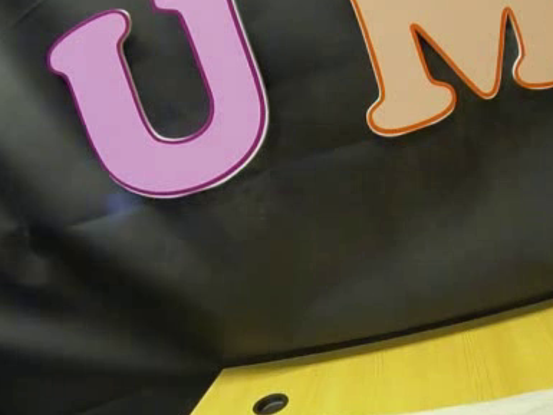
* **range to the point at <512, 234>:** 524 mm
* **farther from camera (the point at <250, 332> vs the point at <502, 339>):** the point at <250, 332>
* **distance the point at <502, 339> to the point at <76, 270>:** 602 mm
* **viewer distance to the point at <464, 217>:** 532 mm
